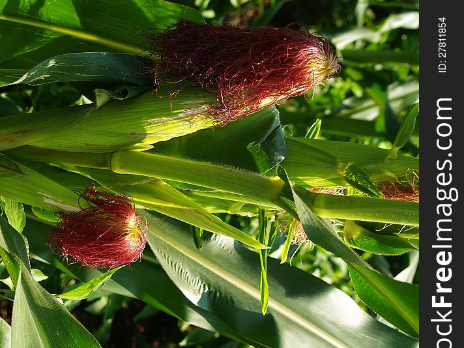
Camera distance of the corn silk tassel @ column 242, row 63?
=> about 0.574 metres
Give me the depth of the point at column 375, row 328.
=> about 0.786 metres
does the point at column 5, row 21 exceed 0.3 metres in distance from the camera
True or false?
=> true
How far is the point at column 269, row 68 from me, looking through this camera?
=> about 0.569 metres
